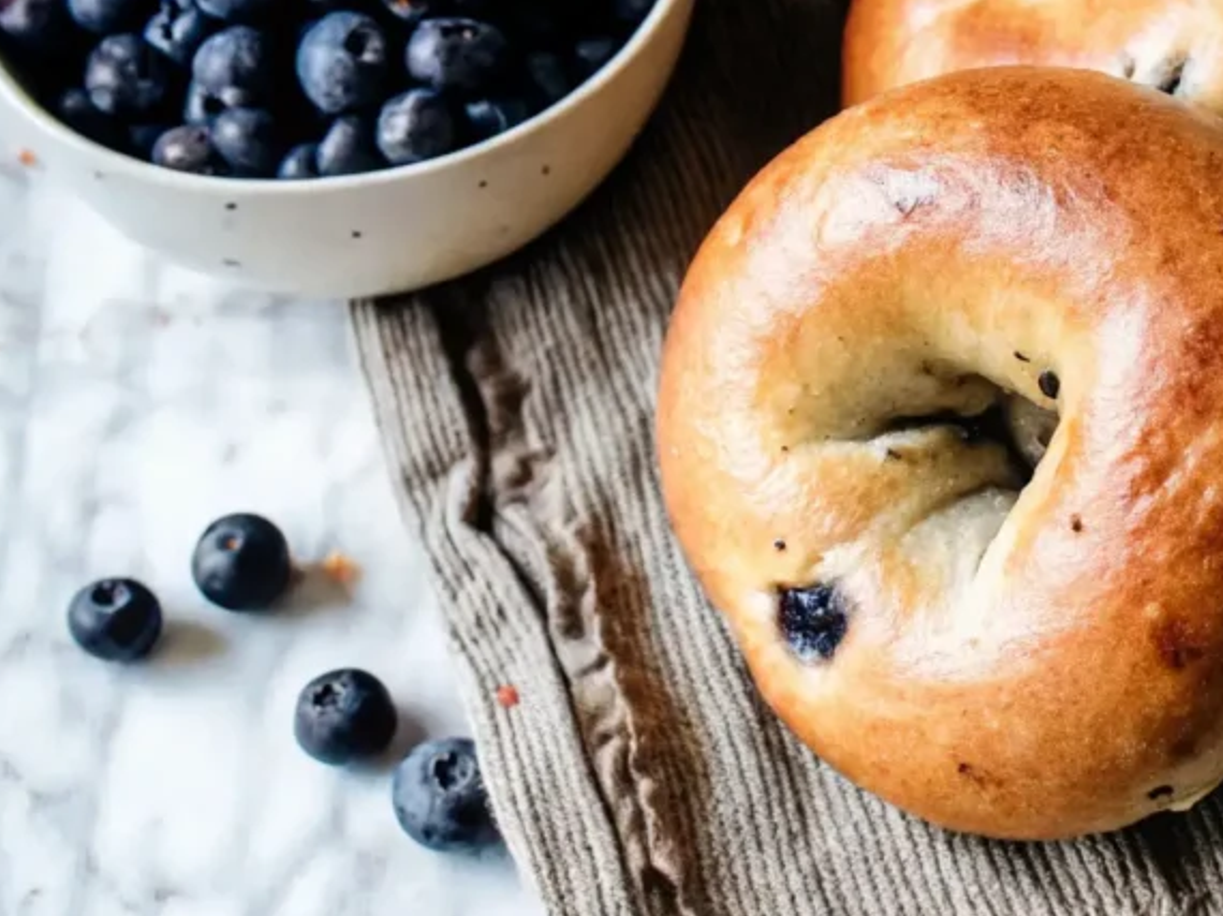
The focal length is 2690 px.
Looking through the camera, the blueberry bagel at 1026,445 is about 39 cm away.
